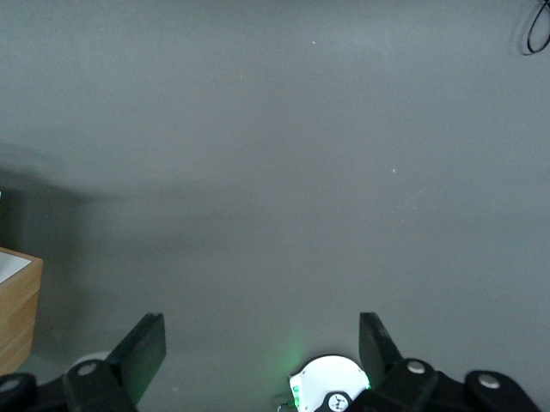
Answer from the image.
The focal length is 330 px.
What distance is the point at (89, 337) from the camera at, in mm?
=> 725 millimeters
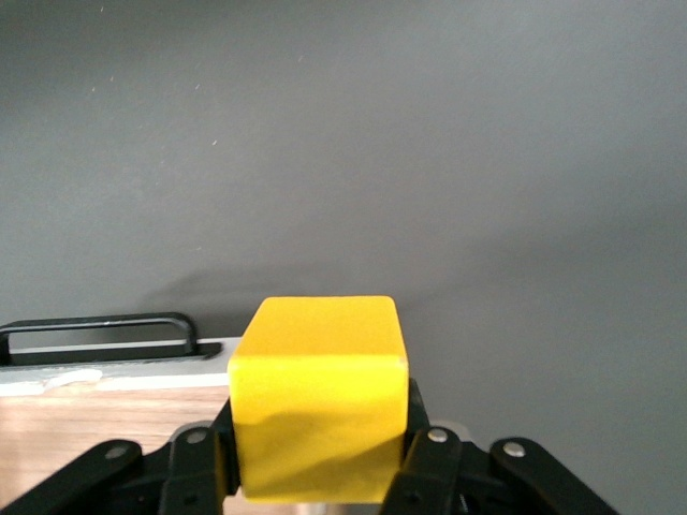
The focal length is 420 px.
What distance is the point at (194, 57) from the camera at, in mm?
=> 406 millimeters
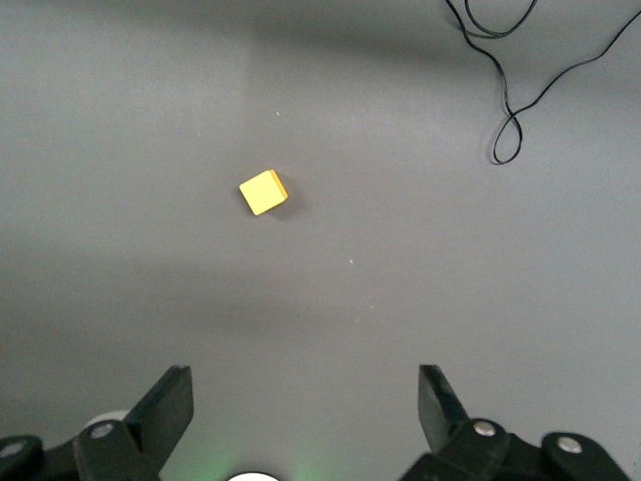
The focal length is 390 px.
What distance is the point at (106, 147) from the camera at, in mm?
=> 605 millimeters
